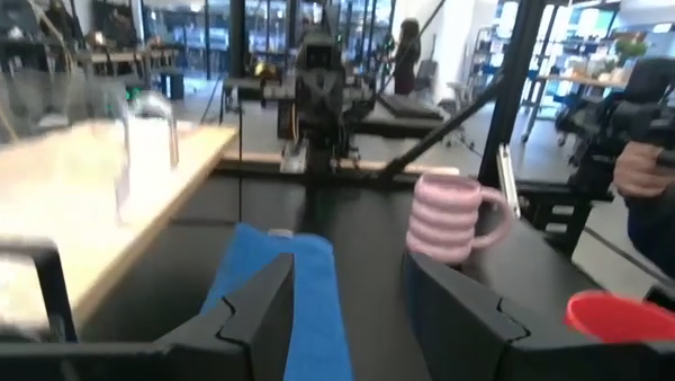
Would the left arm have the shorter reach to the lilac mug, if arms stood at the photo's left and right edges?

No.

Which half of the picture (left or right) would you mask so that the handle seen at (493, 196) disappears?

Right.

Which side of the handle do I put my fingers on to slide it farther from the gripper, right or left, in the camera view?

Left.

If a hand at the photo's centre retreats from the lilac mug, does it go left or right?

Left.

